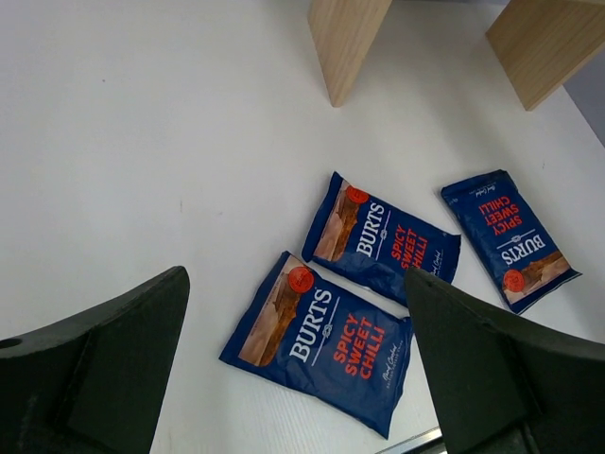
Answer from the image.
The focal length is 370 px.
Determine how far the end effector tips are from the bag near (x=309, y=336). Tell me briefly. Answer: My estimate: 24.7 centimeters.
